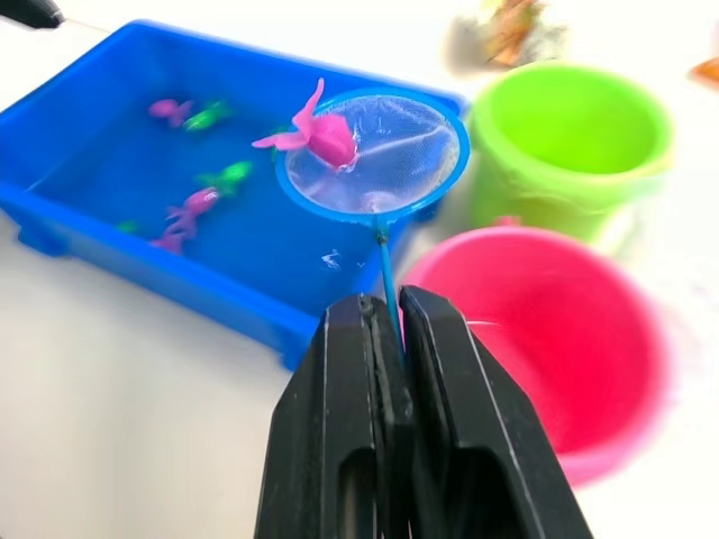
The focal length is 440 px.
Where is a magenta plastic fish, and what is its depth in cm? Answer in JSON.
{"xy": [200, 201], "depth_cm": 31.6}
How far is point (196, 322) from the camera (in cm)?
29.4
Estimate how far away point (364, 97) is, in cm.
19.1
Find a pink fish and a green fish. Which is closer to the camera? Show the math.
Pink fish: at (326, 134), depth ≈ 17.8 cm
Green fish: at (218, 109), depth ≈ 38.3 cm
Depths: 17.8 < 38.3
Closer: pink fish
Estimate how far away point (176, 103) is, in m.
0.40
